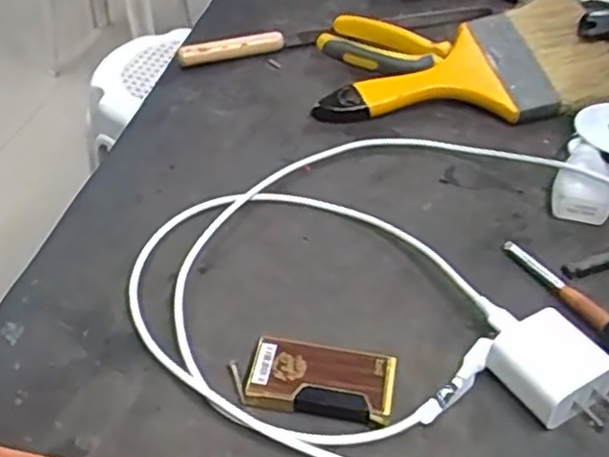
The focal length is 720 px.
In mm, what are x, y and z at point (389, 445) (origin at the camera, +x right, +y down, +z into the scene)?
(39, 100, 334)

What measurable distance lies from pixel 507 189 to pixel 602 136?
8.2 cm

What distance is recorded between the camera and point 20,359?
0.365 meters

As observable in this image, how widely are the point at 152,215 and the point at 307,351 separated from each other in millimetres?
150

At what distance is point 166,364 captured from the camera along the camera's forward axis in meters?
0.359

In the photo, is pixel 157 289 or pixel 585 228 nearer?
pixel 157 289

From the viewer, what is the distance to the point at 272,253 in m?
0.433

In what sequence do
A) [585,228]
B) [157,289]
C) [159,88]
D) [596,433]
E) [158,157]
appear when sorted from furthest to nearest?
[159,88], [158,157], [585,228], [157,289], [596,433]

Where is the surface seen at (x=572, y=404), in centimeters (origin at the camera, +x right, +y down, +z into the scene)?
(12.3, 8.1, 33.6)

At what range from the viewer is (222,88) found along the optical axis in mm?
577

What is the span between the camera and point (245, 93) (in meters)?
0.571

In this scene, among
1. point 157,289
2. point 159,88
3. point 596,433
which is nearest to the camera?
point 596,433

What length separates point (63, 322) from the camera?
0.386 m

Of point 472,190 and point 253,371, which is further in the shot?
point 472,190

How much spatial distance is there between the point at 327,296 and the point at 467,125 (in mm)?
206

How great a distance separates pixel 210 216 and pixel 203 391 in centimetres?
13.6

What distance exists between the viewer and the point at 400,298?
401 mm

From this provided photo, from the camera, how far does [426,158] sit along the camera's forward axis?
0.505 metres

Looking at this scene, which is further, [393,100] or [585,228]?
[393,100]

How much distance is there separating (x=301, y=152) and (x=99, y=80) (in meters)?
0.799

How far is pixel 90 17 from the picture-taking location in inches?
89.38

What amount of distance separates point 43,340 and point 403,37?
1.232 feet

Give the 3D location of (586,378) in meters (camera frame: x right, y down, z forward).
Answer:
(0.128, 0.068, 0.331)
